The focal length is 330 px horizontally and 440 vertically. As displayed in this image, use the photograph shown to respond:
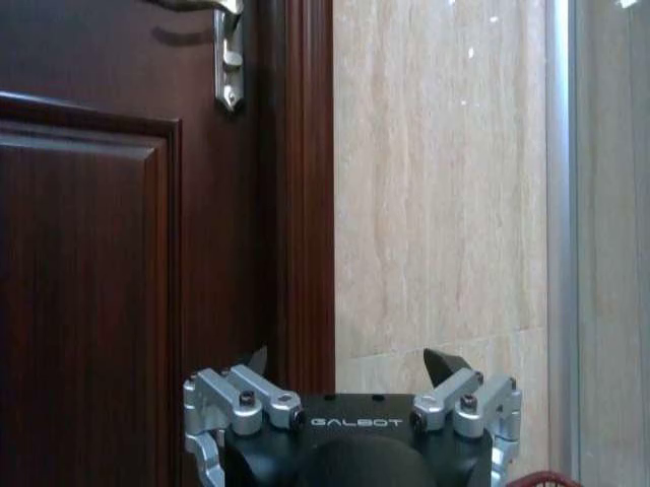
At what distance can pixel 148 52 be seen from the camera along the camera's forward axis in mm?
469

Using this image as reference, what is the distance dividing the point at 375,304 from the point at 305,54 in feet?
0.928

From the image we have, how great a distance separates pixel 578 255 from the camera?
0.639m

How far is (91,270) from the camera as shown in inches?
17.42

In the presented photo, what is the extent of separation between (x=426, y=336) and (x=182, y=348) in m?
0.376

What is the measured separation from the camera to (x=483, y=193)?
0.597 m

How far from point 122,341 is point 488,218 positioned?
0.605 m

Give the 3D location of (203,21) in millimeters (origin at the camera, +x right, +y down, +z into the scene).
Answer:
(-187, -251, 495)

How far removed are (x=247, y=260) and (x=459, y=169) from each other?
0.375m

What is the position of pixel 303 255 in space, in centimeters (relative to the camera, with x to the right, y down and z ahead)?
(-3.4, 0.9, 44.0)

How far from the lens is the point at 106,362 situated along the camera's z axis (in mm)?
450

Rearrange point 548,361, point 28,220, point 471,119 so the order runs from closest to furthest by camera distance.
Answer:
point 28,220 < point 471,119 < point 548,361

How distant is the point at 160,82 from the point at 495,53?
572mm

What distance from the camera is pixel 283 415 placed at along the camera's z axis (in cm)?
12.9

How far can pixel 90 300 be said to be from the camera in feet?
1.451

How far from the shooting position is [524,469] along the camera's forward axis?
63.1cm

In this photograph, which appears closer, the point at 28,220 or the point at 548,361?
the point at 28,220

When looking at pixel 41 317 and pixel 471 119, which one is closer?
pixel 41 317

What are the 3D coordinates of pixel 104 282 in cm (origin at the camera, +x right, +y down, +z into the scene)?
(-30.4, 3.7, 44.8)

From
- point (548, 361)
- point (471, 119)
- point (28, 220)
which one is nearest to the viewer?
point (28, 220)

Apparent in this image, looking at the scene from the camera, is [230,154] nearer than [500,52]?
Yes

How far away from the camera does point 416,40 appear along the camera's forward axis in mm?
540

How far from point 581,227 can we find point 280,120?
1.932ft
